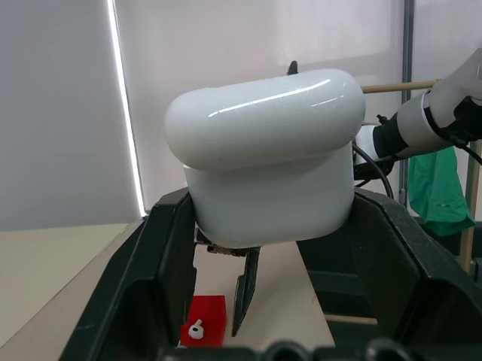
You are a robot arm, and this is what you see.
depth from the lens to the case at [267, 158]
7.6 centimetres
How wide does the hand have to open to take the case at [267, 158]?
4.8 centimetres
